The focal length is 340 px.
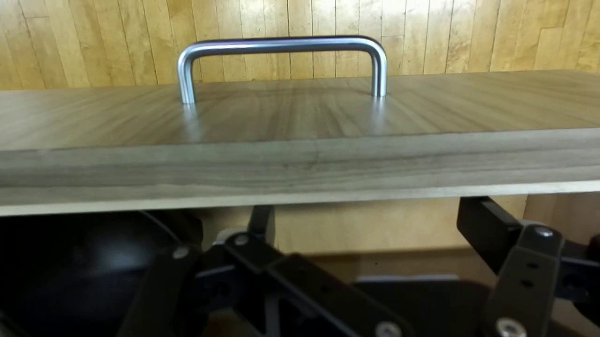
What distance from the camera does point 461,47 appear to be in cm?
87.7

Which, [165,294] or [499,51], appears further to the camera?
[499,51]

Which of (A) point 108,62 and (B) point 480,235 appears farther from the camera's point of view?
(A) point 108,62

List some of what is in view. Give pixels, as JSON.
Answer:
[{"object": "metal handle", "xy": [281, 45]}]

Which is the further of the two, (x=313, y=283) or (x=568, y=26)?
(x=568, y=26)

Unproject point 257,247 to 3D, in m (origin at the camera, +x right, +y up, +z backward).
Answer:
(-0.014, -0.026, -0.108)

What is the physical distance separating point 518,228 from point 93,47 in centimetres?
100.2

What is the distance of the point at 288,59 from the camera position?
868mm

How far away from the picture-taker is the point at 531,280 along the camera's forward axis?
84 mm

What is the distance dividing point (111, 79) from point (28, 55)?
20.5cm

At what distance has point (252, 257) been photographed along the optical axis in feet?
0.336

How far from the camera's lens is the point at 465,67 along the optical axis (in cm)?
89.4

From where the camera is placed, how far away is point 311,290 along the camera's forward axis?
83 millimetres

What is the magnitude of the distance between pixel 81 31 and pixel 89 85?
0.432ft

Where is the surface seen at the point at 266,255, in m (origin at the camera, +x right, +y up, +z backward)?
(-0.011, -0.028, -0.103)

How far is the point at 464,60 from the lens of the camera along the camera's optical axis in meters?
0.889

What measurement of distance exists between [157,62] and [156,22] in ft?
0.310

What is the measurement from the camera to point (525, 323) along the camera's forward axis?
0.232 feet
